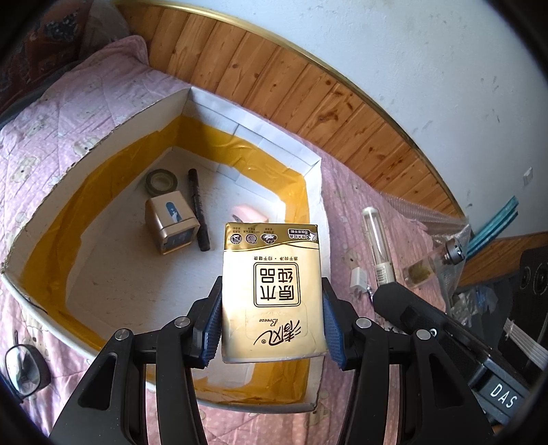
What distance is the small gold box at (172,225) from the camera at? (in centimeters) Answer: about 20.2 cm
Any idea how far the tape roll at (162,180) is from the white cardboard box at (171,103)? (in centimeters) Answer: about 11.0 cm
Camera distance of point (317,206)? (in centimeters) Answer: about 24.1 cm
